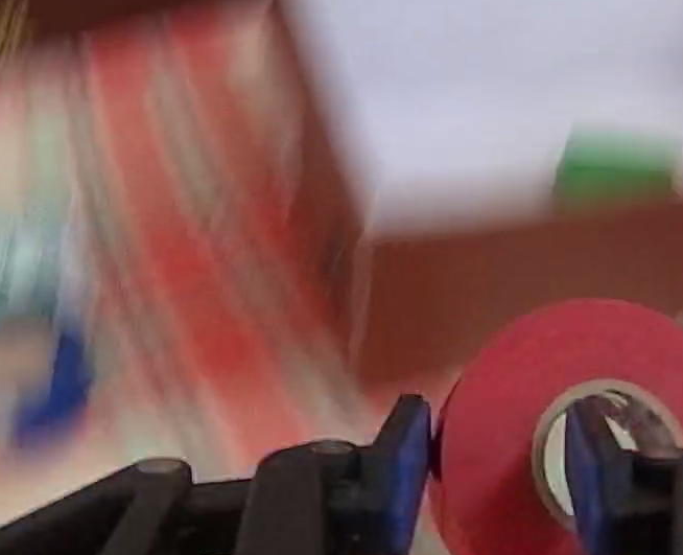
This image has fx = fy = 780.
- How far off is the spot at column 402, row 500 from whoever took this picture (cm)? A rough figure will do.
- 10 centimetres.
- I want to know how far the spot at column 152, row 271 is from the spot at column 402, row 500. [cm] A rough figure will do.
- 24 centimetres.
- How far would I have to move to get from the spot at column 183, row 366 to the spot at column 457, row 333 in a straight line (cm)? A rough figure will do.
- 11 centimetres.
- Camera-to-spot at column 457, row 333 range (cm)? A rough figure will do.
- 25 centimetres.
